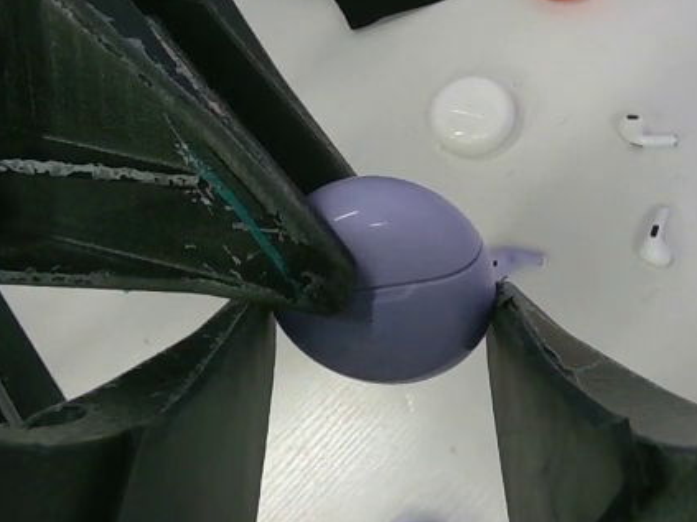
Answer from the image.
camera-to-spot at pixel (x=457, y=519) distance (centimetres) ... 31.7
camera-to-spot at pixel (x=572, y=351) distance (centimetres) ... 10.0
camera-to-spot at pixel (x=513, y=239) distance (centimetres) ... 34.9
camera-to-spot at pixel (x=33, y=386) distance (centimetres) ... 41.6
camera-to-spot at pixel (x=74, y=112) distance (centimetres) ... 11.4
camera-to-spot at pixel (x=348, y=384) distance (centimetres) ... 35.3
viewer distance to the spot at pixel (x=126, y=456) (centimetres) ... 6.5
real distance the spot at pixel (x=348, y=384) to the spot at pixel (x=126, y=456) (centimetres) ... 29.3
